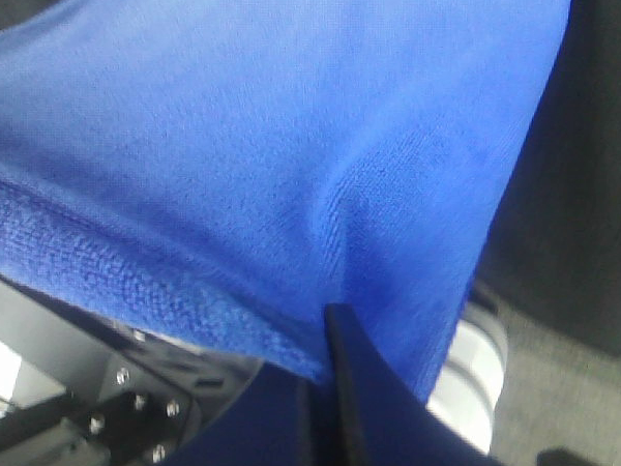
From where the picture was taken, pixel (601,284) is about 11.4 inches away.
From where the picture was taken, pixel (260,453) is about 2.6 inches away.
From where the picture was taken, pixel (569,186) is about 11.6 inches away.
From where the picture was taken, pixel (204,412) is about 15.2 inches away.
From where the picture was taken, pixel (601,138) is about 11.2 inches away.
